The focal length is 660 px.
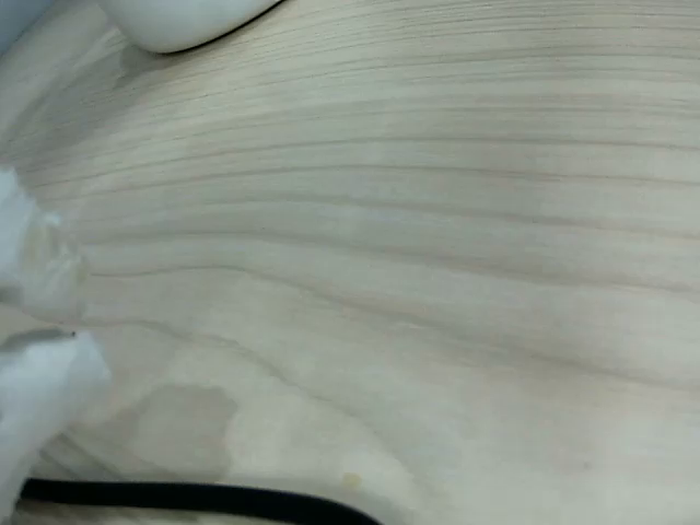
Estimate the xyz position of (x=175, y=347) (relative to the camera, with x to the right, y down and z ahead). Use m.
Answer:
(-0.034, 0.012, 0.103)

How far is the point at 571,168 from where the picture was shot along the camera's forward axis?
0.09 meters

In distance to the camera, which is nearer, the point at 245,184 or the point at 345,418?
the point at 345,418

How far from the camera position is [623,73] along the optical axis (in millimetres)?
101

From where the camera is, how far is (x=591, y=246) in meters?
0.08

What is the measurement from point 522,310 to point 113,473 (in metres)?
0.07

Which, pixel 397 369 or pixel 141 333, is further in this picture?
pixel 141 333

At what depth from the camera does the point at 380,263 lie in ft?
0.32

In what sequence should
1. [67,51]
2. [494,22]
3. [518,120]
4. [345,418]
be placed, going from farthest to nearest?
[67,51]
[494,22]
[518,120]
[345,418]

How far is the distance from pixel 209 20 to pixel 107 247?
0.07m

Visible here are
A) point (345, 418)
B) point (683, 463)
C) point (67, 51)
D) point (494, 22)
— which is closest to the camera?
point (683, 463)

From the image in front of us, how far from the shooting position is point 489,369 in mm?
79

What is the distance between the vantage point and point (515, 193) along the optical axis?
9.4 centimetres

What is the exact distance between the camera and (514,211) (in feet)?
0.30

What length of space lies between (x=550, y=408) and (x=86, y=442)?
0.249 feet

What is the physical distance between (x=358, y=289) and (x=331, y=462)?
27mm

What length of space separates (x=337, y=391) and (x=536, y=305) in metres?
0.03

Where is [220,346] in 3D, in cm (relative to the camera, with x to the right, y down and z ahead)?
(-2.5, 1.1, 9.9)

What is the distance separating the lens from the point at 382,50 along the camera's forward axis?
0.438ft

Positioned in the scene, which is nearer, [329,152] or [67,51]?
[329,152]

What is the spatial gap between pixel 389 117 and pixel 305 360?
0.165 ft

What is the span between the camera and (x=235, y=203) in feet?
0.39

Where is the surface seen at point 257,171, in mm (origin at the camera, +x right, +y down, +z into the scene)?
(-24, -21, 123)
